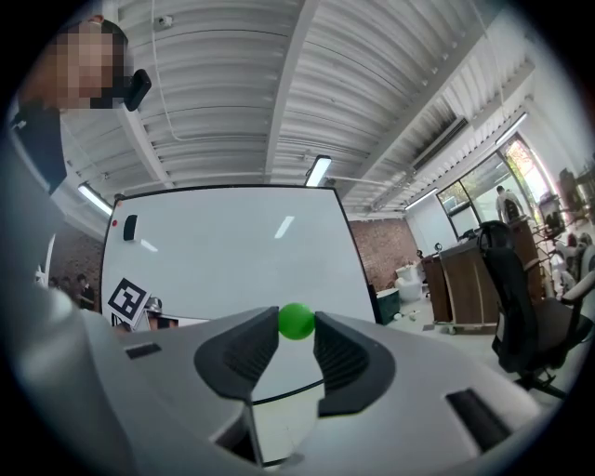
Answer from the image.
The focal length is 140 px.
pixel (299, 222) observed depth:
64 cm.
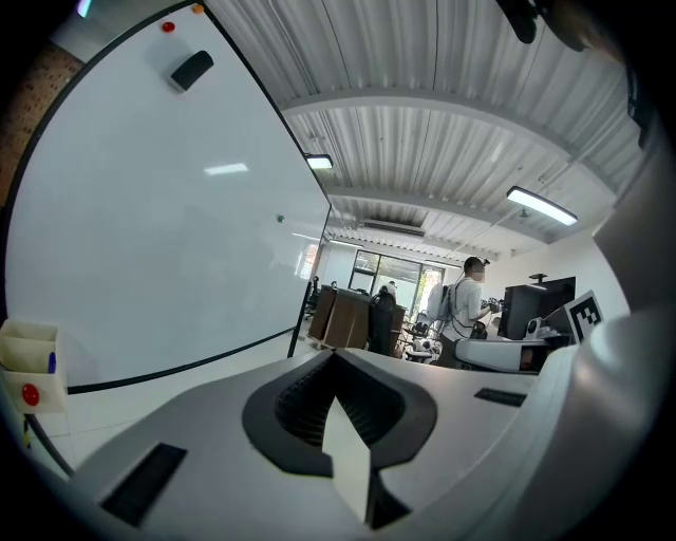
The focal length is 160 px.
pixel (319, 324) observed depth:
252 cm.
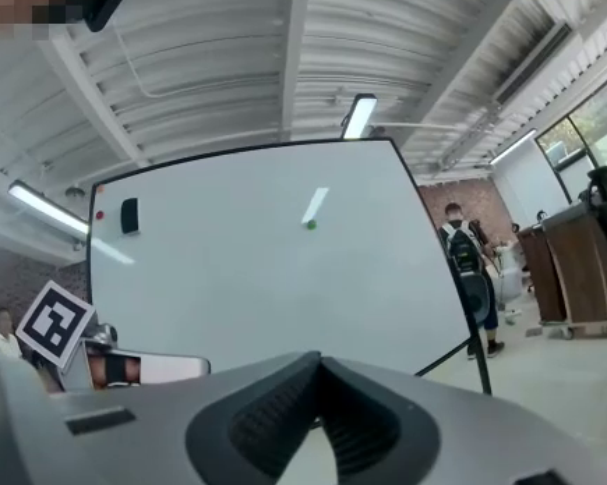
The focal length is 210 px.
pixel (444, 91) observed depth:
171 cm.
